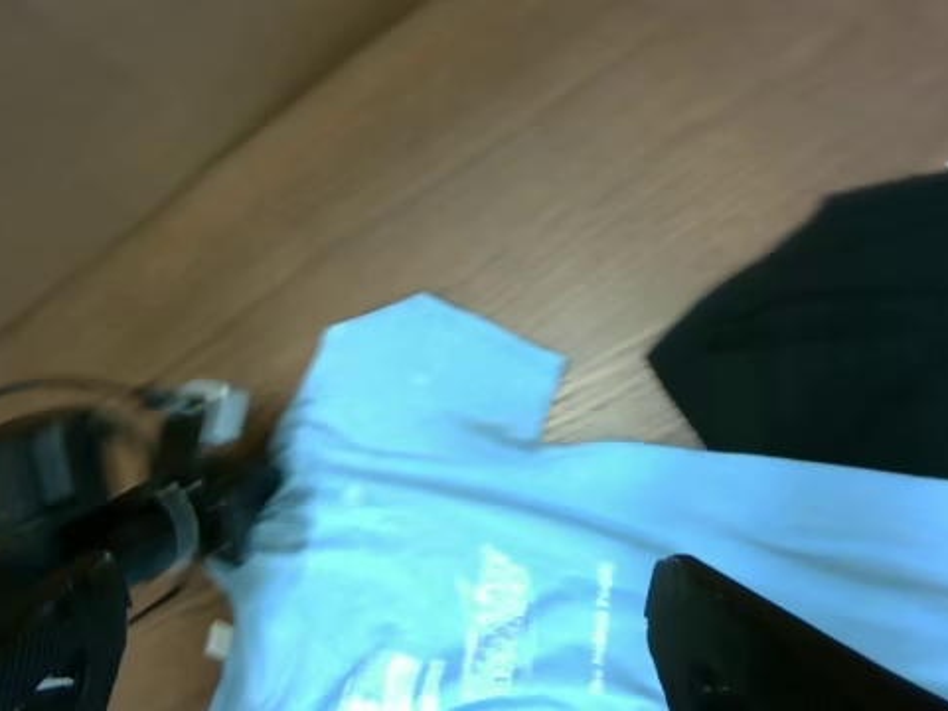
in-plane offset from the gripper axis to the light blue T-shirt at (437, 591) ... right by 38 mm, down by 307 mm
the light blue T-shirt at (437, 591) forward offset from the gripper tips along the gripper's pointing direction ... 307 mm
